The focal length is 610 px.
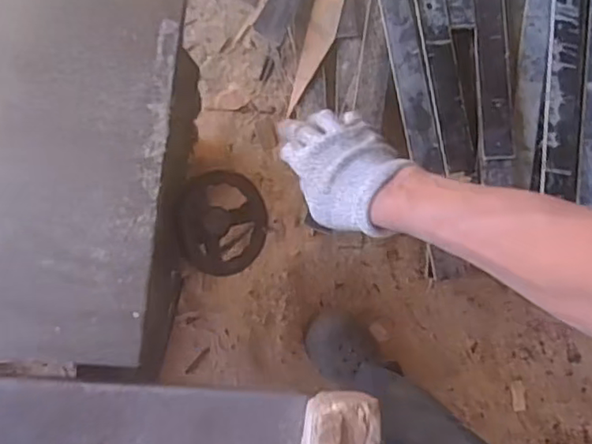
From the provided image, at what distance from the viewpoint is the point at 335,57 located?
4.355ft

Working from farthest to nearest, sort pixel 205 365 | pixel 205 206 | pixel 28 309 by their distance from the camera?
pixel 205 365 > pixel 205 206 > pixel 28 309

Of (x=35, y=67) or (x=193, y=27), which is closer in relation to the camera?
(x=35, y=67)

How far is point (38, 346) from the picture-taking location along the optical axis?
1.784ft

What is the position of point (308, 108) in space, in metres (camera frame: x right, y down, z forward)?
(0.028, -0.253, 1.329)

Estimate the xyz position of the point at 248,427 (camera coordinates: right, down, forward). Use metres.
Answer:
(-0.042, 0.184, 0.561)

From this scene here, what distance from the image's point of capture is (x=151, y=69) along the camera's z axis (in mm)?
570

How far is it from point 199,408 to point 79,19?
0.37 m

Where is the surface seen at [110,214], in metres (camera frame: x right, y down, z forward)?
(-0.168, -0.008, 0.563)

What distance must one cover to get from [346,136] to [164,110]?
172 mm

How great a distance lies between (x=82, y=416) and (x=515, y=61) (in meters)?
1.15

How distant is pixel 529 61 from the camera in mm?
1306

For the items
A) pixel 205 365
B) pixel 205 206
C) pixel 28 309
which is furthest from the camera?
pixel 205 365

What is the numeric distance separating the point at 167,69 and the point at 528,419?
1200 millimetres

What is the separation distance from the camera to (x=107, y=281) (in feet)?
1.82

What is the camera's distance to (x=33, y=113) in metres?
0.56

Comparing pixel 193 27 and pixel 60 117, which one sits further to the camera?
pixel 193 27

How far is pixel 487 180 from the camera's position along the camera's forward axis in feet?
4.14

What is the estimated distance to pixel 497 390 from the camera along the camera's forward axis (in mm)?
1387

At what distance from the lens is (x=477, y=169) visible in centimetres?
126.3

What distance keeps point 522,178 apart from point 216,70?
0.70m

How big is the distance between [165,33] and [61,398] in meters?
0.34

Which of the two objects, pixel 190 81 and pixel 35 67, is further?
pixel 190 81
